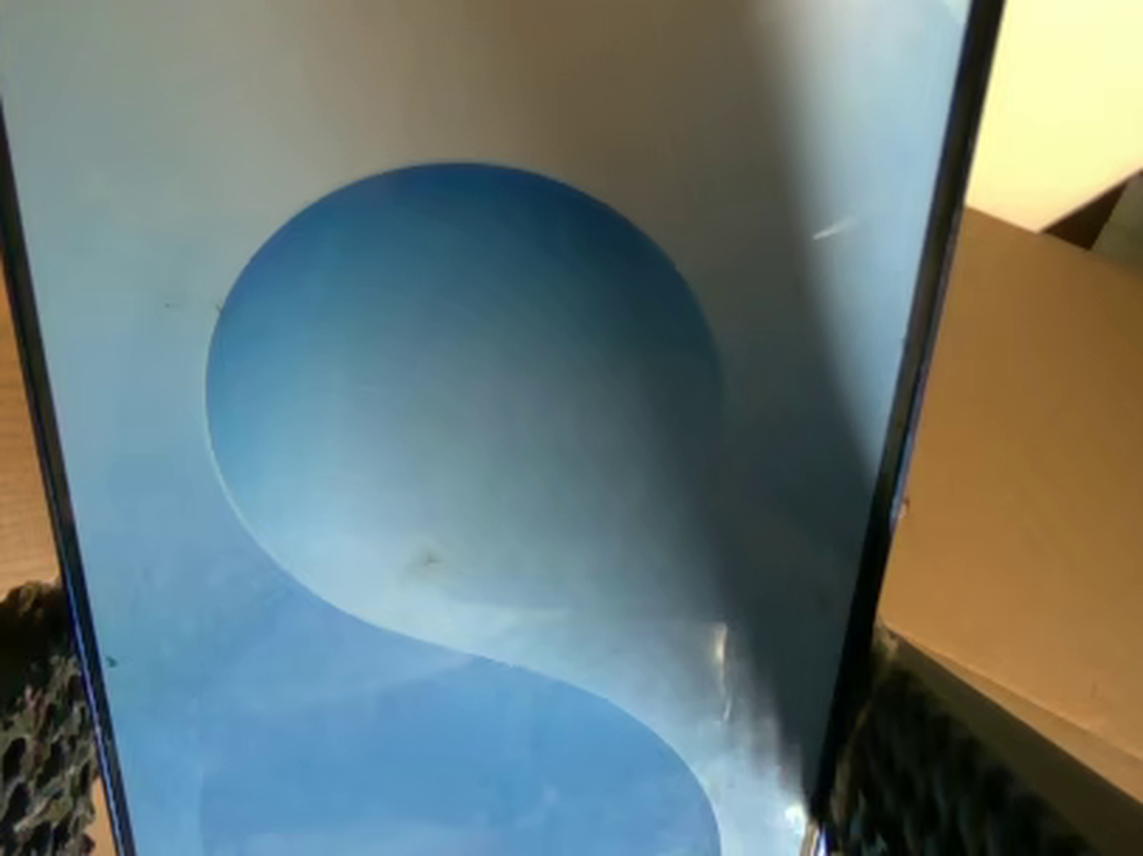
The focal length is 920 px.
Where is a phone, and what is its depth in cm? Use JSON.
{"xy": [477, 125], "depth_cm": 6.4}
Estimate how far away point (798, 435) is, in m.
0.072
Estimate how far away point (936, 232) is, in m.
0.067
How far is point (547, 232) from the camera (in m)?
0.067
